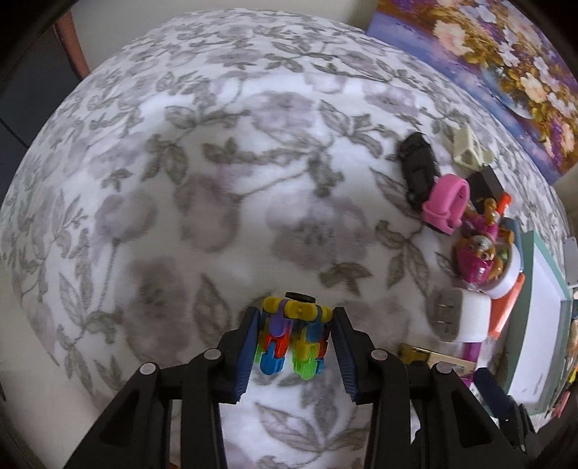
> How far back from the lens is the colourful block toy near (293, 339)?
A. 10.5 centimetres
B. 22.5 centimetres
A
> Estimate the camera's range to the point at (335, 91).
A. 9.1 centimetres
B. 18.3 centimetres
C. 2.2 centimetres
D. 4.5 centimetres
B
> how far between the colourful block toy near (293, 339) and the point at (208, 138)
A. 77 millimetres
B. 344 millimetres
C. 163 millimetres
C
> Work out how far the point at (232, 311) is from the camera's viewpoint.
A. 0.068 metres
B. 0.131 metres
B
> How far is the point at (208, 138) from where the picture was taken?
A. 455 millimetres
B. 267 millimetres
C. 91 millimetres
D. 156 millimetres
D
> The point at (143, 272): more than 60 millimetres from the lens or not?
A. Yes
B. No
A
